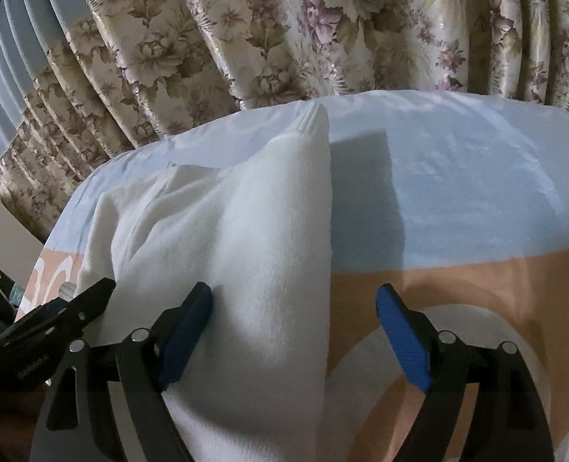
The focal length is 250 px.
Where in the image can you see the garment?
(251, 247)
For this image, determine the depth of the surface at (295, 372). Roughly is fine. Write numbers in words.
Nine centimetres.
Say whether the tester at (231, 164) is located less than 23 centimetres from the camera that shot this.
No tester in this image.
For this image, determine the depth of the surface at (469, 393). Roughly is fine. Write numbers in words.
Eight centimetres.
